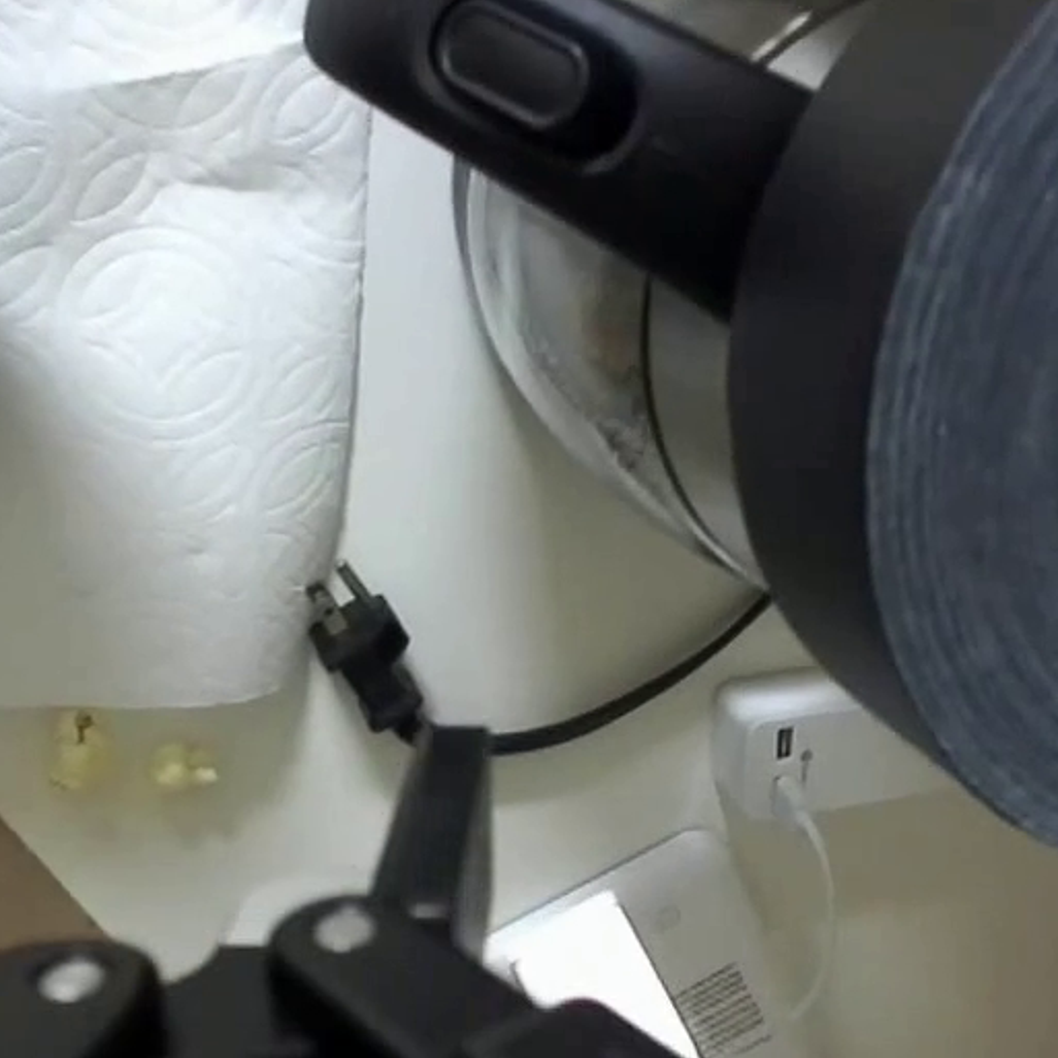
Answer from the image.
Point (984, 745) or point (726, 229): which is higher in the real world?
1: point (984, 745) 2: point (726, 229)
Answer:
1
